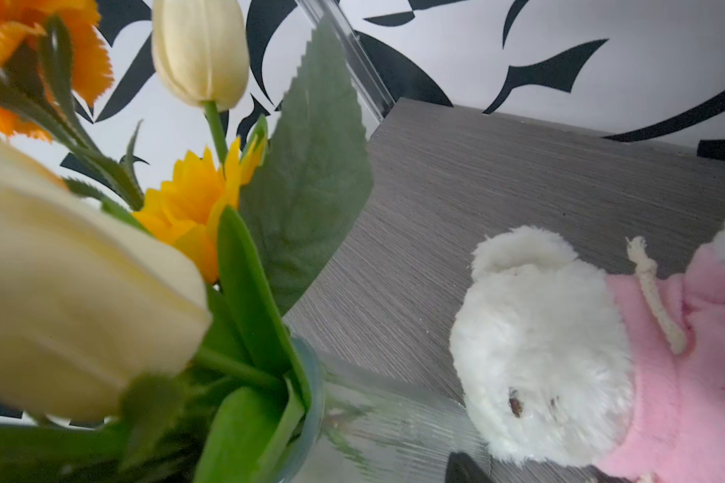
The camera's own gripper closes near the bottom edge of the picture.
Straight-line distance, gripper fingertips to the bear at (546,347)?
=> 13.4 centimeters
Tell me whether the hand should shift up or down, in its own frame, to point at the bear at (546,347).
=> down
